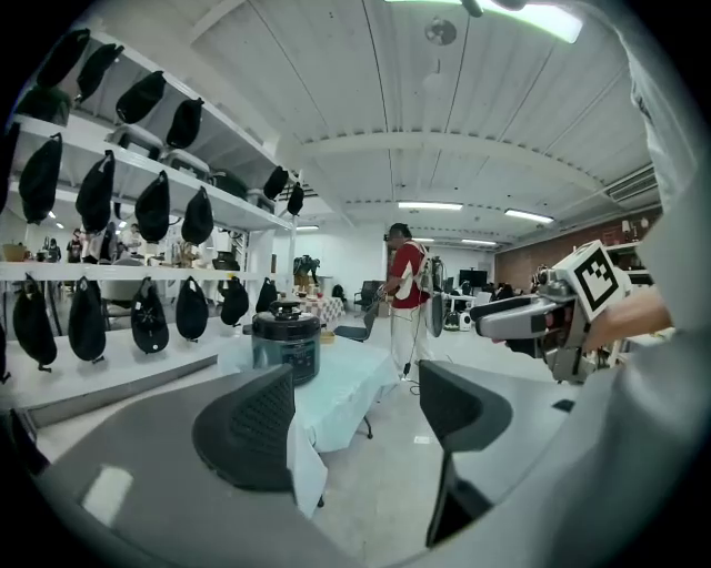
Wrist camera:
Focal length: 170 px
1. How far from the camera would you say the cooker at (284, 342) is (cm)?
46.8 centimetres
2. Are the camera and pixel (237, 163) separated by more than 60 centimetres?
Yes
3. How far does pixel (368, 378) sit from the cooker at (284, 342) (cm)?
36.1 centimetres
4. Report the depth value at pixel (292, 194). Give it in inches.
49.7 inches
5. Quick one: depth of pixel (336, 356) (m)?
0.767 metres
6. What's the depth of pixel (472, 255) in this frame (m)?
4.764 metres
